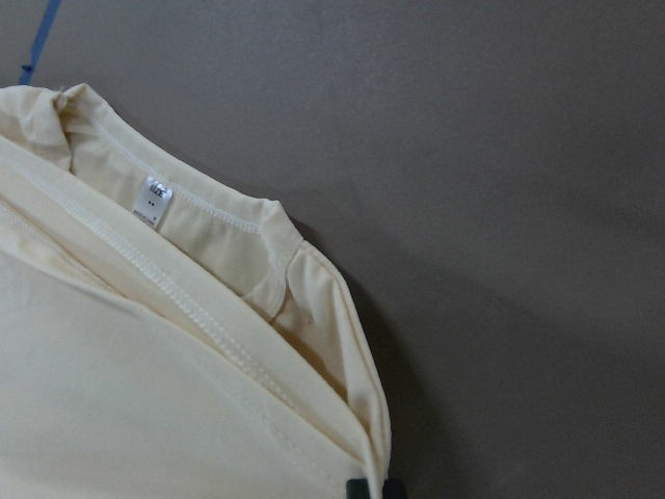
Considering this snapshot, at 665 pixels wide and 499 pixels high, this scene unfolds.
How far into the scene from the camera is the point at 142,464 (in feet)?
0.716

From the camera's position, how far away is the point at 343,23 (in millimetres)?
210

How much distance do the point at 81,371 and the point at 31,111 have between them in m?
0.148

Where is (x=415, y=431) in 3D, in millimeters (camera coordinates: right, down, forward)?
(32, 72, 188)

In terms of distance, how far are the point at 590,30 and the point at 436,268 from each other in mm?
101

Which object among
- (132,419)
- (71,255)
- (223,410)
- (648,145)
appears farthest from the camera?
(71,255)

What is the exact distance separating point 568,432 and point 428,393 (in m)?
0.050

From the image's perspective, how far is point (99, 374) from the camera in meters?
0.234

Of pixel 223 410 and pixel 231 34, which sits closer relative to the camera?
pixel 223 410

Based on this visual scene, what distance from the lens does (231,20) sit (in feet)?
0.771

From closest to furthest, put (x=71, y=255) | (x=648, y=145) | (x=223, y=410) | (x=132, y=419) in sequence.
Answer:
(x=648, y=145), (x=223, y=410), (x=132, y=419), (x=71, y=255)

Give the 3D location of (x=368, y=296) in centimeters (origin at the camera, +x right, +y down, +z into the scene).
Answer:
(1.4, 2.0, 19.9)

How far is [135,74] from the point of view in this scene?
0.851ft

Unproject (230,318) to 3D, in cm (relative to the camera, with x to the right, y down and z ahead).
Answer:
(-4.3, 3.0, 20.1)

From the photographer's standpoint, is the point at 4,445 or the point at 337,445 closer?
the point at 337,445

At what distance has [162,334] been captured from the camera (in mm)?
218

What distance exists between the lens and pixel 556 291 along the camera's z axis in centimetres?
17.0

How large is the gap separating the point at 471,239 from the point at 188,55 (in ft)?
0.557

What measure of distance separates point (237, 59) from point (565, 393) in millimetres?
201

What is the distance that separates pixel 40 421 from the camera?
0.246 meters

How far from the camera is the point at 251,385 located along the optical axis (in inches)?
7.52

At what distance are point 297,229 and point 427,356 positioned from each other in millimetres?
78

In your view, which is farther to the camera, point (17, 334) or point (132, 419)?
point (17, 334)
